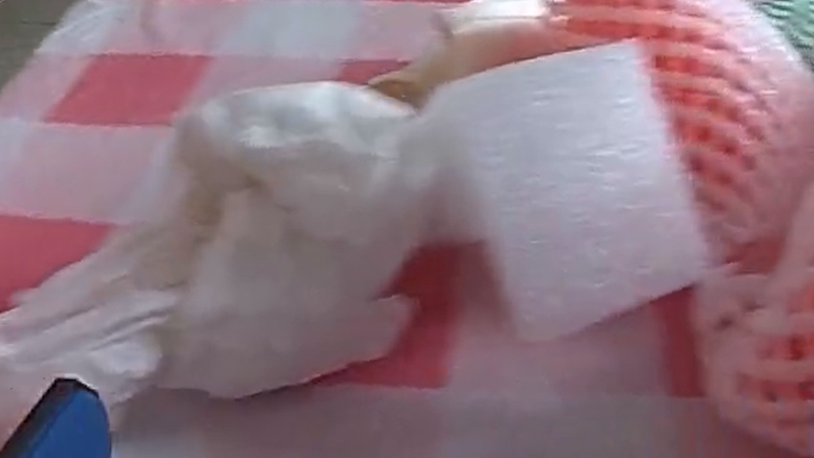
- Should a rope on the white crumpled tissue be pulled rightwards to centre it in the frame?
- Yes.
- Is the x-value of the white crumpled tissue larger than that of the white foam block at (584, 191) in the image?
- No.
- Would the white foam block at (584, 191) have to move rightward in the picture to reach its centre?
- No.
